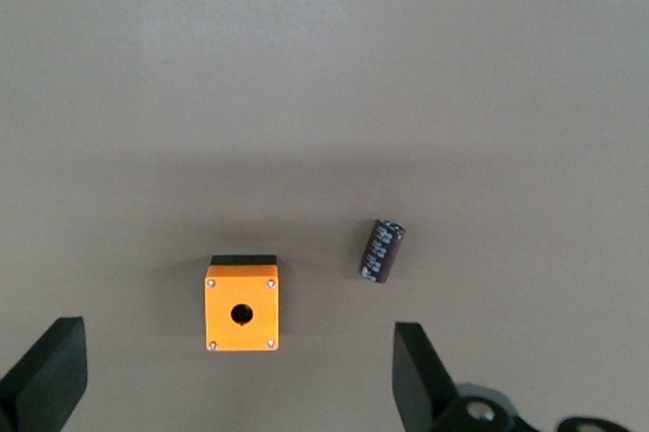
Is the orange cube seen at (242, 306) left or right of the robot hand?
Left for the orange cube seen at (242, 306).
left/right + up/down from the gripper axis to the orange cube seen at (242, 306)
Shift 0.9 inches to the left and 5.9 inches down.
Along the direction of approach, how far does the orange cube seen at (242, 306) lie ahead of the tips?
I'd say 14.2 inches.
